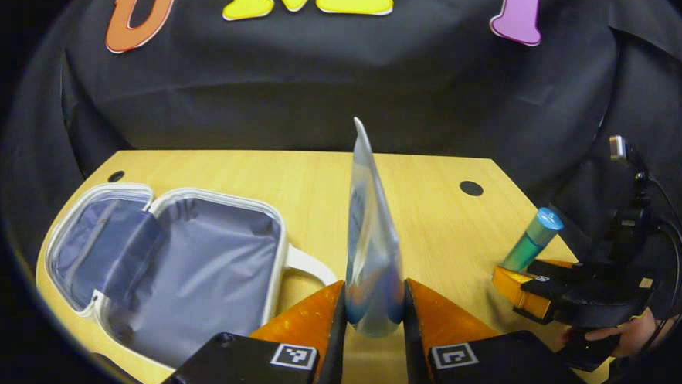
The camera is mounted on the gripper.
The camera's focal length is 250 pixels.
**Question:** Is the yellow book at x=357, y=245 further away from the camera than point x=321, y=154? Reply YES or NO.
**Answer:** I don't see a yellow book.

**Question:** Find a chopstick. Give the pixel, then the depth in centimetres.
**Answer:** There isn't a chopstick in this view.

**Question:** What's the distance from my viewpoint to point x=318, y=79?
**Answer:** ~42.1 centimetres

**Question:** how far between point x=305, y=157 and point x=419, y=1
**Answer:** ~43.4 centimetres

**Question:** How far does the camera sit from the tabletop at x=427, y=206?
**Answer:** ~40.3 centimetres

